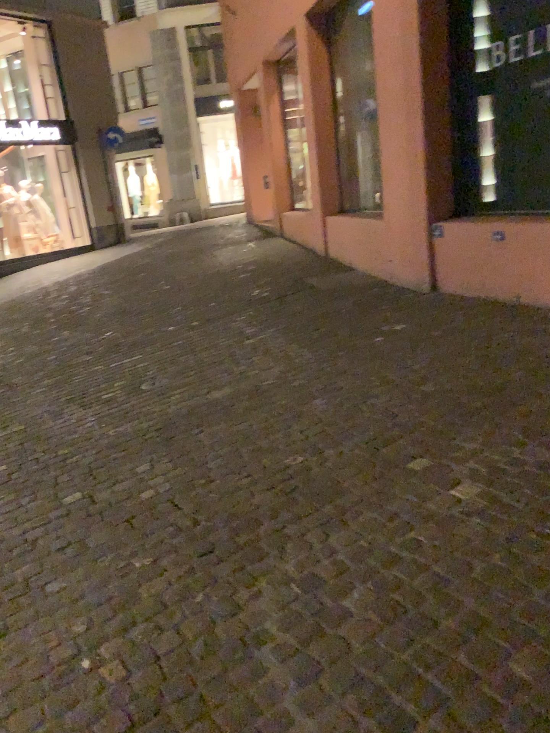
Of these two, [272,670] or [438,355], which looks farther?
[438,355]

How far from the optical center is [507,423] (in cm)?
297

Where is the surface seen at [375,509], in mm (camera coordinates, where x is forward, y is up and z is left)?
(2477, -618, -415)

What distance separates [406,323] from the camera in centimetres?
496

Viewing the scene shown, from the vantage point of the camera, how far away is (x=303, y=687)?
167 centimetres

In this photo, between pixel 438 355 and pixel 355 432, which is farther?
pixel 438 355

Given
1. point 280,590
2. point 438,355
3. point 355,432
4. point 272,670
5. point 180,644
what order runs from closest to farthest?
point 272,670 → point 180,644 → point 280,590 → point 355,432 → point 438,355

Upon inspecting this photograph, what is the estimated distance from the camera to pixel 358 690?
5.35ft

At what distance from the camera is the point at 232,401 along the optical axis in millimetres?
4027

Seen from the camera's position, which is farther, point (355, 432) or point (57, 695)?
point (355, 432)

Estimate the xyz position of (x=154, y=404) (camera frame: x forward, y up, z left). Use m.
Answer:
(4.27, -0.32, 0.84)

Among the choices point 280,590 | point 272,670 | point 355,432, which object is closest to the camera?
point 272,670

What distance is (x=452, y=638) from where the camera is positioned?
174 centimetres

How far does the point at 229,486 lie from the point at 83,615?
923 mm

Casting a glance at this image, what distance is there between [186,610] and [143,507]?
855 millimetres

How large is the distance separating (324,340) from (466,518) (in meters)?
2.78

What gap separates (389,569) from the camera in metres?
2.09

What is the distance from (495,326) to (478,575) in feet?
9.31

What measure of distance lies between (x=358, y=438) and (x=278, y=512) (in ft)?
2.41

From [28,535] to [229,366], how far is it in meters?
2.23

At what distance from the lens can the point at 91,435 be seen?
3.93 m

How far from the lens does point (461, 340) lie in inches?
170

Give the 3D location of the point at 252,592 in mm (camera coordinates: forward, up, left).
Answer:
(2121, -820, 76)
